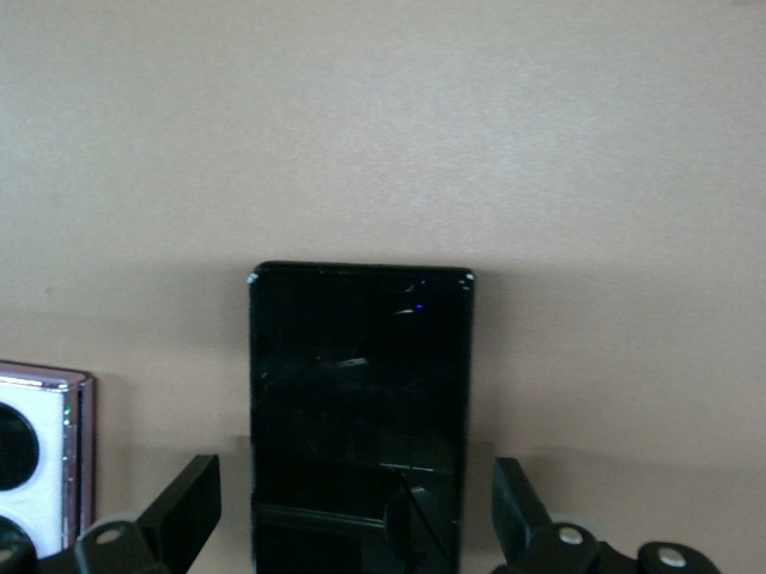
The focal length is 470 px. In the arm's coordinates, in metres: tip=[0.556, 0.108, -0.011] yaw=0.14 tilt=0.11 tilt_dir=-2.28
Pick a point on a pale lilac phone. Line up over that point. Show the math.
Pale lilac phone: pixel (42, 455)
Going straight down, the gripper lands at: (357, 467)
Error right in the picture ≈ -0.103 m
Error up in the picture ≈ 0.012 m
Picture right, in the arm's axes = (cos(yaw), sin(yaw)) = (cos(0.14), sin(0.14)) = (0.990, 0.140)
Picture up, in the arm's axes = (-sin(yaw), cos(yaw)) = (-0.140, 0.990)
Move = error right * picture right + error up * picture up = -0.103 * (0.990, 0.140) + 0.012 * (-0.140, 0.990) = (-0.104, -0.003) m
Target = tip + move = (0.556, 0.108) + (-0.104, -0.003) = (0.452, 0.105) m
Length of the move = sqrt((-0.104)^2 + (-0.003)^2) = 0.104 m
Lined up before the move (within 0.02 m)? 0.104 >= 0.02, so no
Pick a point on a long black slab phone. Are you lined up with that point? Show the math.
Long black slab phone: pixel (359, 413)
Going straight down, the gripper lands at: (357, 467)
Error right in the picture ≈ 0.004 m
Error up in the picture ≈ 0.027 m
Picture right, in the arm's axes = (cos(yaw), sin(yaw)) = (cos(0.14), sin(0.14)) = (0.990, 0.140)
Picture up, in the arm's axes = (-sin(yaw), cos(yaw)) = (-0.140, 0.990)
Move = error right * picture right + error up * picture up = 0.004 * (0.990, 0.140) + 0.027 * (-0.140, 0.990) = (0.000, 0.027) m
Target = tip + move = (0.556, 0.108) + (0.000, 0.027) = (0.556, 0.135) m
Length of the move = sqrt(0.000^2 + 0.027^2) = 0.027 m
Lined up (within 0.02 m)? 0.027 >= 0.02, so no
